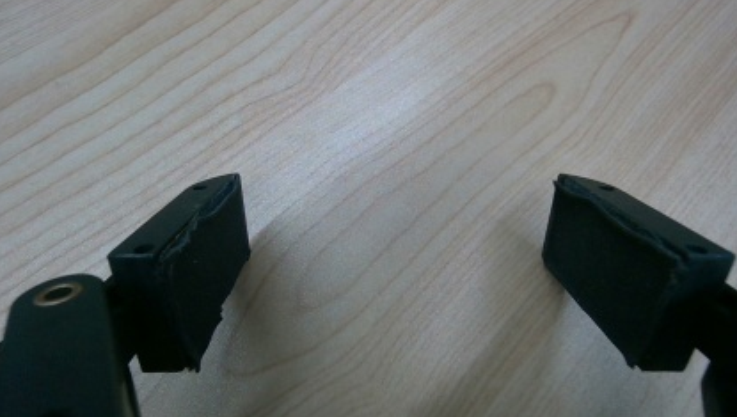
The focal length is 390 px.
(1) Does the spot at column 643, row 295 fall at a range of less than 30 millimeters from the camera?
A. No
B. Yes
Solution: A
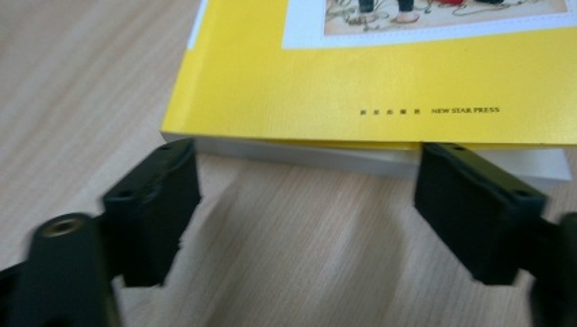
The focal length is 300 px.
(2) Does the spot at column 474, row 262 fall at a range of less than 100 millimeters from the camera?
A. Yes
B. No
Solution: A
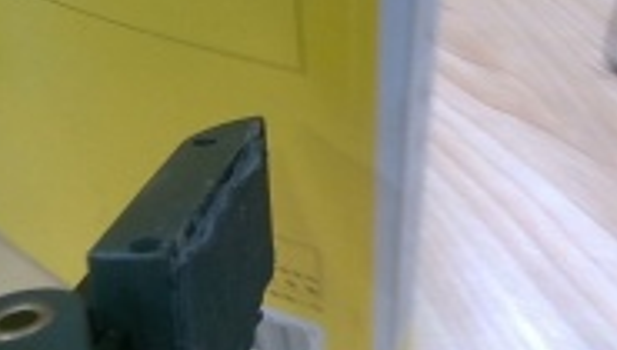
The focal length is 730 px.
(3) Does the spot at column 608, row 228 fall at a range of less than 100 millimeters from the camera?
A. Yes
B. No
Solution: B
